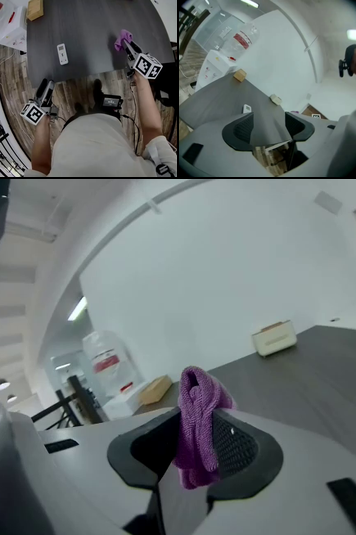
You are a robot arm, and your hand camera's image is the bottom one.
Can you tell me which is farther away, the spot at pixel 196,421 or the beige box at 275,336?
beige box at 275,336
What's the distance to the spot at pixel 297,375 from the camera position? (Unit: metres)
0.287
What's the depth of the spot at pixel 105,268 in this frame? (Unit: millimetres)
851
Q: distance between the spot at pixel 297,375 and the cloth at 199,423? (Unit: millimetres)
411
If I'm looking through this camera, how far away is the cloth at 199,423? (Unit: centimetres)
9.5
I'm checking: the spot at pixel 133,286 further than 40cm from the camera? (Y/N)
Y
